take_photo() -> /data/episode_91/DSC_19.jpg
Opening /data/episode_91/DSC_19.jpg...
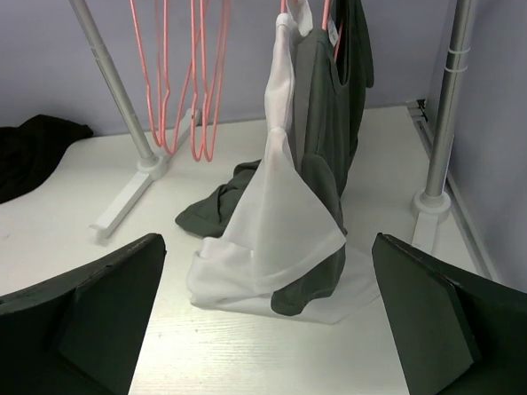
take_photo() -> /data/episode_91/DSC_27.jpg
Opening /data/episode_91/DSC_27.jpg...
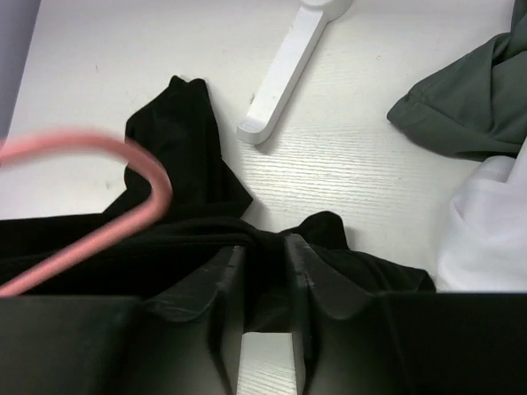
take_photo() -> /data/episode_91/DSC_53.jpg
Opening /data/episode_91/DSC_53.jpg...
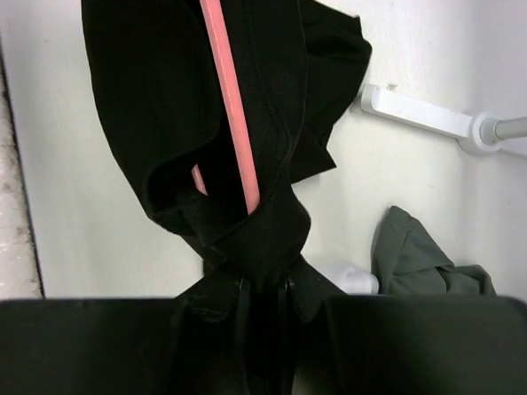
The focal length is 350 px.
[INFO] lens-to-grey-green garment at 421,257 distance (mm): 430
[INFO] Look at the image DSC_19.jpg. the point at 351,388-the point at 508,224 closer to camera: point at 351,388
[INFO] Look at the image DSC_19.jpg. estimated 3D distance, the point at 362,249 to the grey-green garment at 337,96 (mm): 264
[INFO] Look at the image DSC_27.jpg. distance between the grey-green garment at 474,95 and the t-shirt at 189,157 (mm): 280
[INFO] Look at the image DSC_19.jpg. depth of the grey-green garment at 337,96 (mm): 373
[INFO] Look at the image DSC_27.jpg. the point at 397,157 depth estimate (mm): 328
